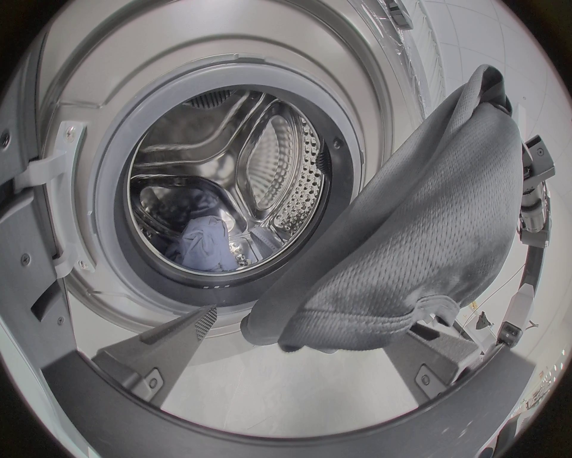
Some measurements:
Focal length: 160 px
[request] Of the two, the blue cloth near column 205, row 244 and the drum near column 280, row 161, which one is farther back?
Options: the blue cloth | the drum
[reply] the drum
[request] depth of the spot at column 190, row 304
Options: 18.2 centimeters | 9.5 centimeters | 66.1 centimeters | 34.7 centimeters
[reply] 18.2 centimeters
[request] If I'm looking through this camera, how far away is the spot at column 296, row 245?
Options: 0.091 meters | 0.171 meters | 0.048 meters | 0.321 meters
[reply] 0.321 meters
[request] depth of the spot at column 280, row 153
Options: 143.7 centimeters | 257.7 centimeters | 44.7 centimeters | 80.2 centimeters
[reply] 44.7 centimeters
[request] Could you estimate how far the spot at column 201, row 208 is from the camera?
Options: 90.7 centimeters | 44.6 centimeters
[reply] 44.6 centimeters
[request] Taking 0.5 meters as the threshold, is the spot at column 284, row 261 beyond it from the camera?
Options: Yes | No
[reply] No
